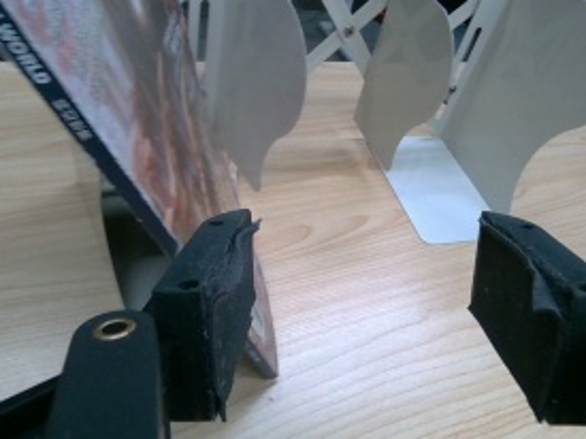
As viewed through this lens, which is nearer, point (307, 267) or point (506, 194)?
point (307, 267)

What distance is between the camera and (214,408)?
0.250ft

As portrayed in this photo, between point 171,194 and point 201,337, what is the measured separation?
104mm

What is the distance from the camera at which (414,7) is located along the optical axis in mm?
314

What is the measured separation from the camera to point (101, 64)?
137 mm

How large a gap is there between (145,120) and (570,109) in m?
0.295

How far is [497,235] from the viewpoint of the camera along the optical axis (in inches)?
3.53

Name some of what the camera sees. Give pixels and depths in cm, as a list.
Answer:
- dividers [495,82]: 38.5 cm
- magazine [133,101]: 15.8 cm

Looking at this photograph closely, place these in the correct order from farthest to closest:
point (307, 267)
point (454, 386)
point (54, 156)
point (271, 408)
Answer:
point (54, 156) > point (307, 267) > point (454, 386) > point (271, 408)

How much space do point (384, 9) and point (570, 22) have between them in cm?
13.3

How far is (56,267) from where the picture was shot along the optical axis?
28.3cm

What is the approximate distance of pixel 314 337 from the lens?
281mm

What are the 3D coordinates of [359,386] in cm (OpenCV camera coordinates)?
(3.8, 9.7, 26.5)

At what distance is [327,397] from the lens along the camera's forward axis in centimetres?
25.7

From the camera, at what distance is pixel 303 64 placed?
0.793ft

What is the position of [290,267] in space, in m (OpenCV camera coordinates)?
(-0.001, 0.033, 0.316)

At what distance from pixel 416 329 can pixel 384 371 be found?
0.041 m

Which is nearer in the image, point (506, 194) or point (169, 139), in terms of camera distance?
point (169, 139)
